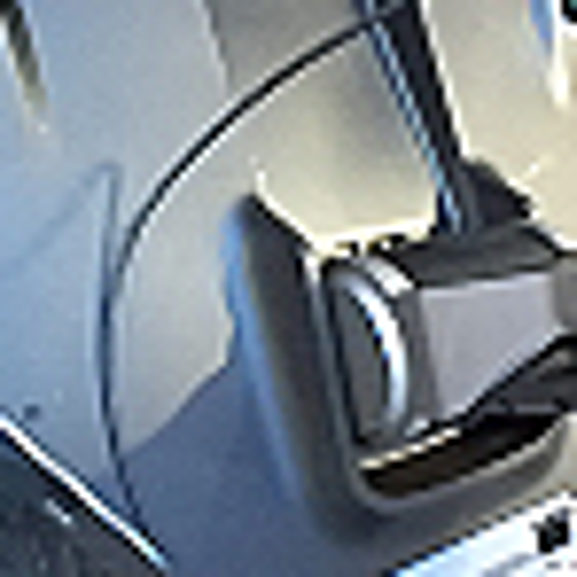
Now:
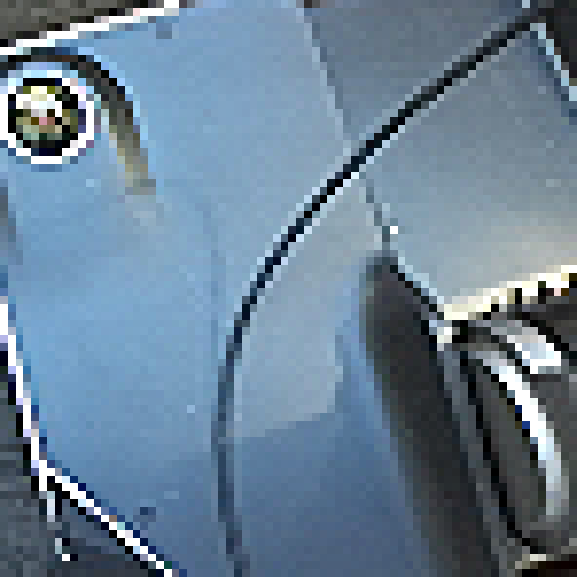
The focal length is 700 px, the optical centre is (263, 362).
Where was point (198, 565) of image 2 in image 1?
[86, 463]
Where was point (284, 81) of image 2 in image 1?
[173, 25]
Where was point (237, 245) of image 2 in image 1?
[129, 168]
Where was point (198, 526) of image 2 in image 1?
[83, 425]
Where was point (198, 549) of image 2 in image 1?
[84, 447]
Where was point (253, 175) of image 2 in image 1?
[143, 106]
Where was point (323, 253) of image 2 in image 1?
[205, 188]
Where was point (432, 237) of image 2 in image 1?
[292, 187]
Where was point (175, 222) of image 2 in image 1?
[69, 138]
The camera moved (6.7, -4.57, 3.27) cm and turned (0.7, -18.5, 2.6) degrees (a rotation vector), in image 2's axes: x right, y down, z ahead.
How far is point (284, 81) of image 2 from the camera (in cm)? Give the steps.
Match in image 1: (173, 25)
Lens distortion: small
Without the rotation = (173, 25) rotated by (-0.7, 18.5, -2.6) degrees = (386, 32)
Parallax in x = 386 - 284 = 102 px
Pixels from centre = 386 - 263 = 123 px
Depth = (focal length * move right - pixels from centre * move ahead) / parallax = (700 * 6.7 - 123 * 3.27) / 102 = (4690 - 402.21) / 102 = 4287.79 / 102 = 42.0 cm
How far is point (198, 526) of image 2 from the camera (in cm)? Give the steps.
Match in image 1: (83, 425)
Lens distortion: small
Without the rotation = (83, 425) rotated by (-0.7, 18.5, -2.6) degrees = (316, 435)
Parallax in x = 316 - 198 = 118 px
Pixels from centre = 316 - 263 = 53 px
Depth = (focal length * move right - pixels from centre * move ahead) / parallax = (700 * 6.7 - 53 * 3.27) / 118 = (4690 - 173.31) / 118 = 4516.69 / 118 = 38.3 cm
